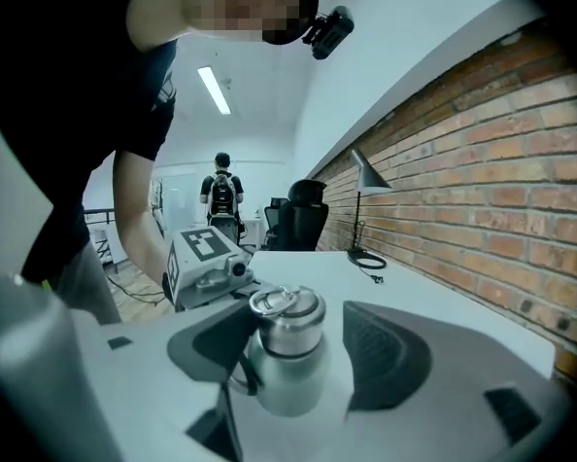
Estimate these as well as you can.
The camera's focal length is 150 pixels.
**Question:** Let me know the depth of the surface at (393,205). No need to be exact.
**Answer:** 55cm.

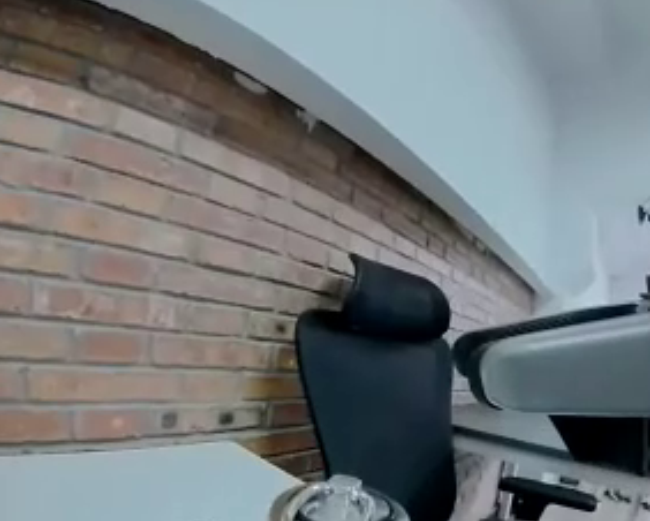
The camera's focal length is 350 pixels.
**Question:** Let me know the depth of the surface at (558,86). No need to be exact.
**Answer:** 205cm.

